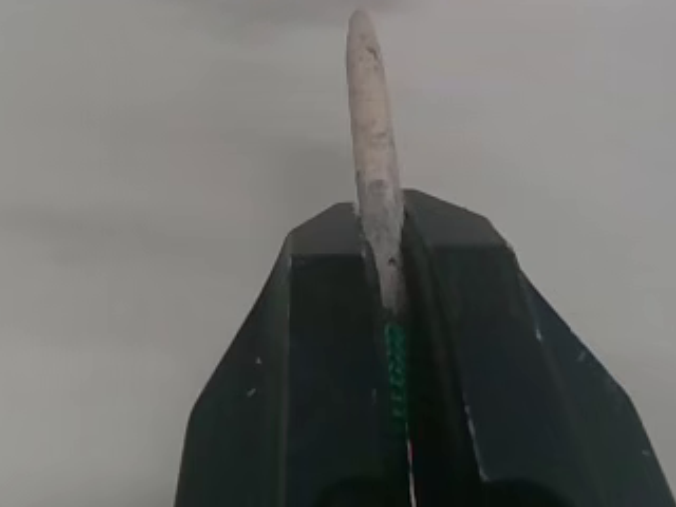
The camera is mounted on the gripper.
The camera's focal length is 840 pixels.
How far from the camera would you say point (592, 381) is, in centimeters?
~7.0 cm
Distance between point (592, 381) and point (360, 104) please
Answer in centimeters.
~4.5 cm
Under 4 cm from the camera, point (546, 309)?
no
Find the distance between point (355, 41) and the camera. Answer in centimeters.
~10.9 cm
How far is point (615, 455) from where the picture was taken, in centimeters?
~6.5 cm
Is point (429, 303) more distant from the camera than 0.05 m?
yes
